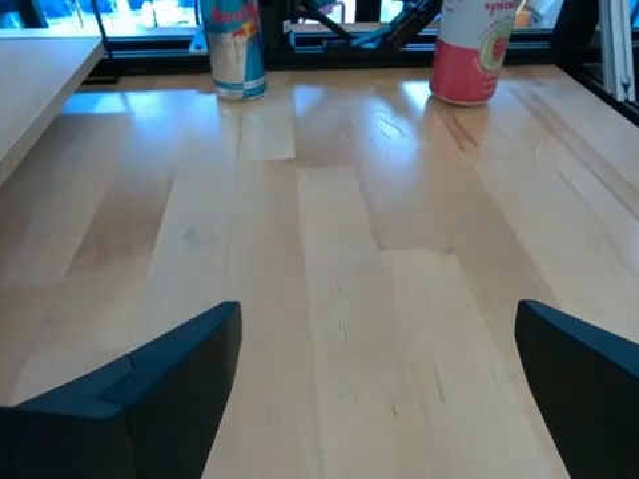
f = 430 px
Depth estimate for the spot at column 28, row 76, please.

35.9 cm

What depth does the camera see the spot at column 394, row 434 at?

18.5 cm

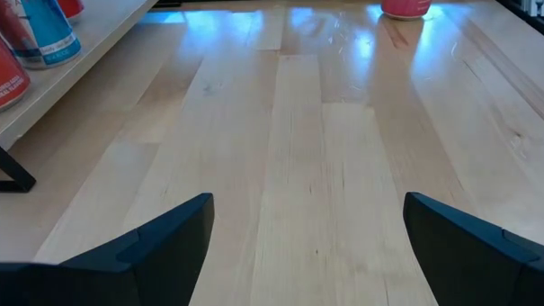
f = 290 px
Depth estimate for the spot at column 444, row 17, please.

40.8 cm

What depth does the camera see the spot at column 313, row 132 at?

25.1 cm

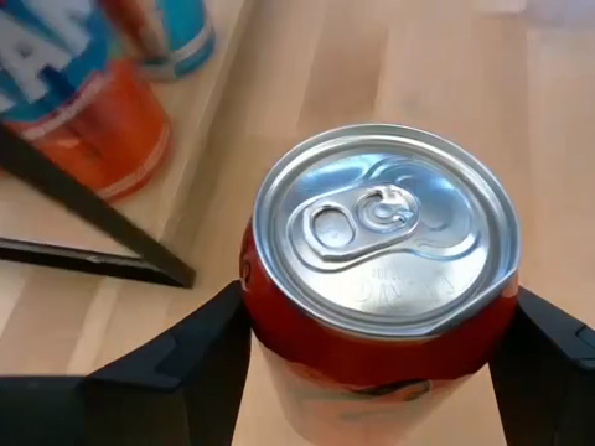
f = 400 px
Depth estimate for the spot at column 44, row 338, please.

22.2 cm

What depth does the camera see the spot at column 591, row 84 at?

24.2 cm

